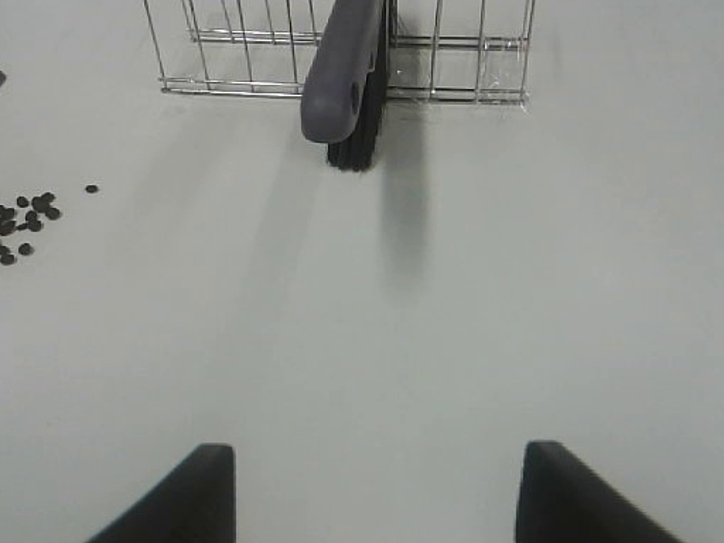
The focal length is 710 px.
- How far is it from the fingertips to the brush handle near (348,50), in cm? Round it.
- 30 cm
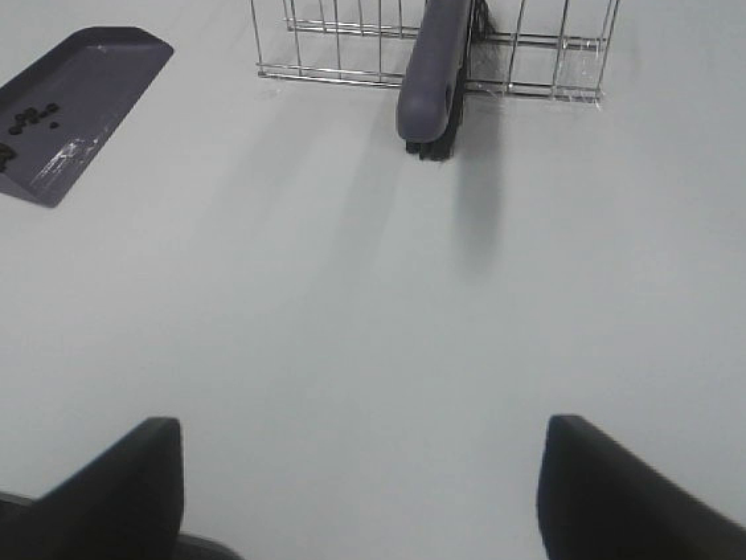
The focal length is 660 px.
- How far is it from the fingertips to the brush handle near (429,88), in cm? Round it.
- 26 cm
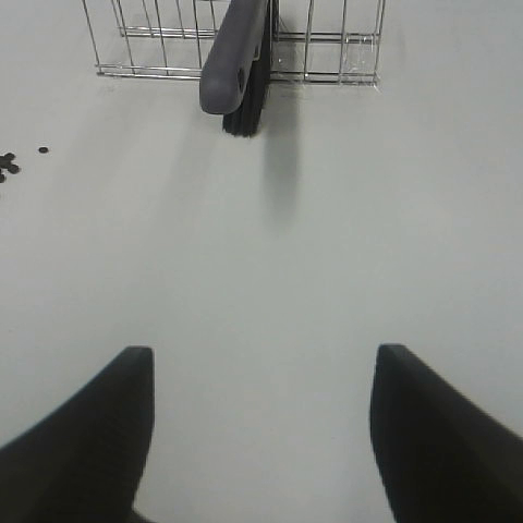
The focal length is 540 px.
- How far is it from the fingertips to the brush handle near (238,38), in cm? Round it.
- 30 cm
